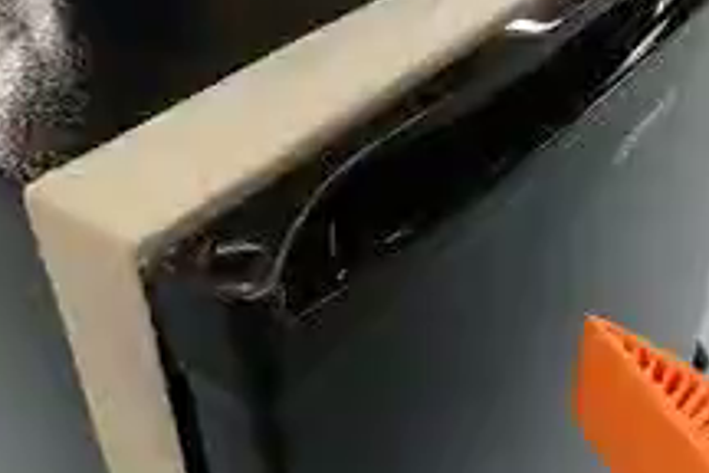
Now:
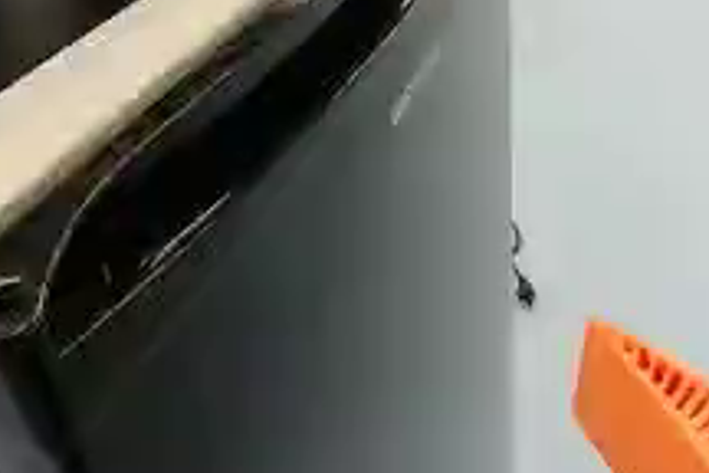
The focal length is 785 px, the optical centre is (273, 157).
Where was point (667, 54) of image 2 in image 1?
out of view
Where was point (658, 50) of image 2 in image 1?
out of view
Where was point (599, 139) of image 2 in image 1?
out of view
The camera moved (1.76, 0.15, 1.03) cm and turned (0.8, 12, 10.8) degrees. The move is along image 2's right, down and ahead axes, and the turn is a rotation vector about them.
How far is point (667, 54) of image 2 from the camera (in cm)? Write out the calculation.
Same point in image 1: out of view, so can't triangulate
Estimated depth ≈ 187.9 cm
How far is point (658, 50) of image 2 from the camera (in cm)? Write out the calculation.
Same point in image 1: out of view, so can't triangulate
Estimated depth ≈ 188.7 cm
